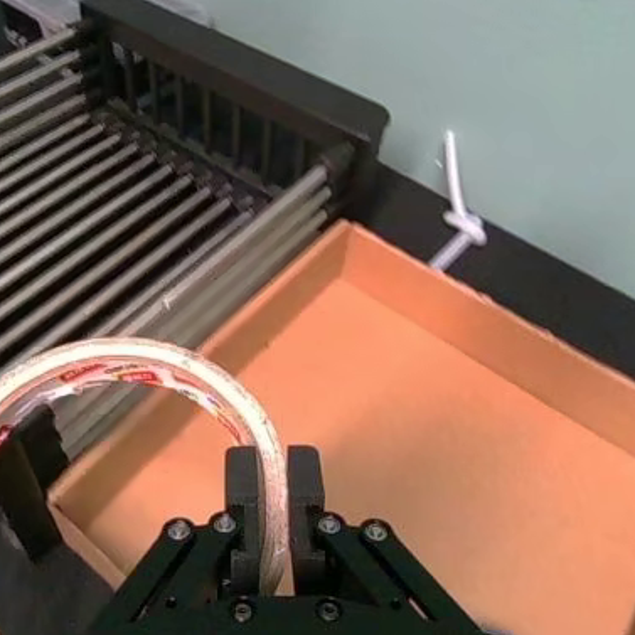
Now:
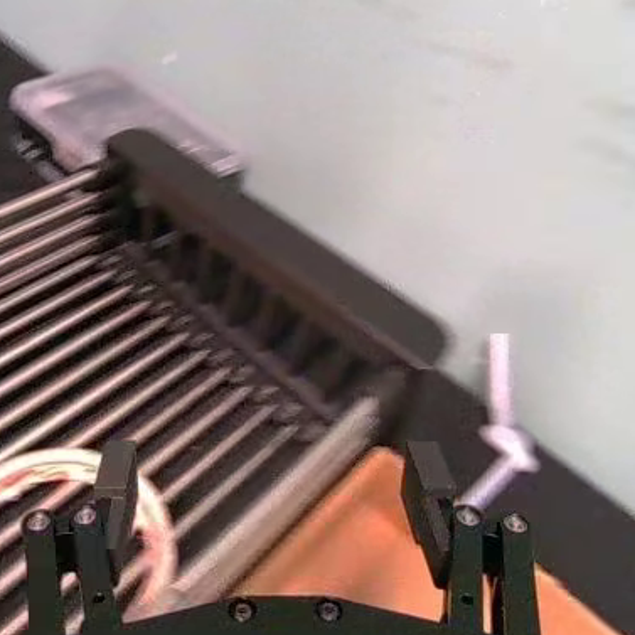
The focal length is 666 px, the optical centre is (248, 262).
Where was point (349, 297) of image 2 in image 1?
[298, 94]
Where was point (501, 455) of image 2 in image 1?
[458, 231]
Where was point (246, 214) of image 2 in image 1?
[207, 44]
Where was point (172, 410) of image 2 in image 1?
[164, 220]
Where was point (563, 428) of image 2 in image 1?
[510, 205]
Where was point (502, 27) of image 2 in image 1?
out of view
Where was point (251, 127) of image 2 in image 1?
out of view
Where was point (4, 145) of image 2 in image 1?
out of view
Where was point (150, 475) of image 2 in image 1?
[150, 268]
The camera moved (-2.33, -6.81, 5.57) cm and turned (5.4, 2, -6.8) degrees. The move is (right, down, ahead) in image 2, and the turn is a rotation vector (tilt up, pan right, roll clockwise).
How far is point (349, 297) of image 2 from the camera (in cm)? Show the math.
Same point in image 1: (298, 94)
Lens distortion: small
Without the rotation = (298, 94) rotated by (-5.4, -2, 6.8) degrees = (289, 165)
Shift in y = 165 - 297 = -132 px
Pixels from centre = 165 - 262 = -97 px
Depth = (focal length * move down - pixels from centre * move ahead) / shift = (666 * (-6.81) - (-97) * 5.57) / (-132) = (-4535.46 - (-540.29)) / (-132) = -3995.17 / (-132) = 30.3 cm
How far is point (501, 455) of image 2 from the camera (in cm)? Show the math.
Same point in image 1: (458, 231)
Lens distortion: small
Without the rotation = (458, 231) rotated by (-5.4, -2, 6.8) degrees = (432, 317)
Shift in y = 317 - 455 = -138 px
Pixels from centre = 317 - 262 = 55 px
Depth = (focal length * move down - pixels from centre * move ahead) / shift = (666 * (-6.81) - 55 * 5.57) / (-138) = (-4535.46 - 306.35) / (-138) = -4841.81 / (-138) = 35.1 cm
